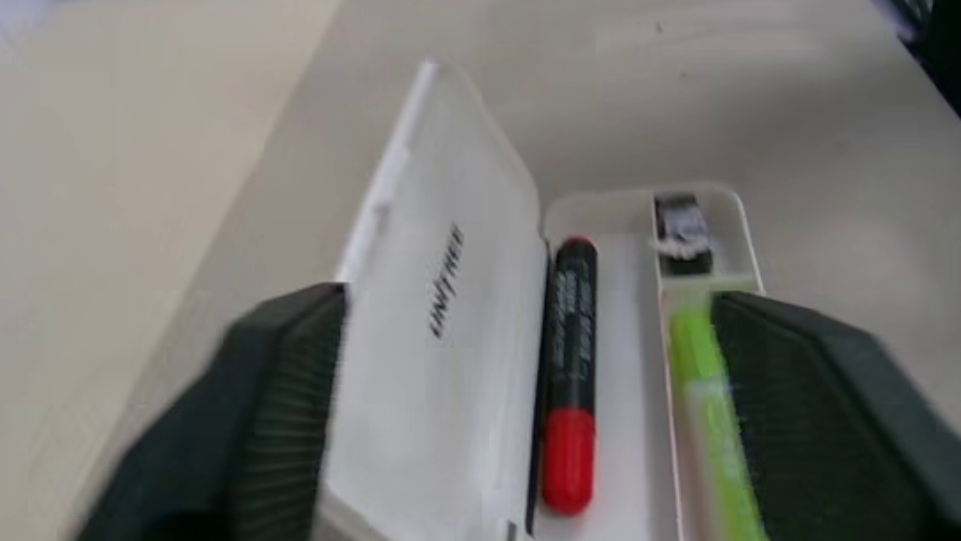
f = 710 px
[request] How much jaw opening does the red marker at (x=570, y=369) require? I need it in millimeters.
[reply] 19 mm
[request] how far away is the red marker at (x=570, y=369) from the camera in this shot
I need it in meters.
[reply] 0.246 m
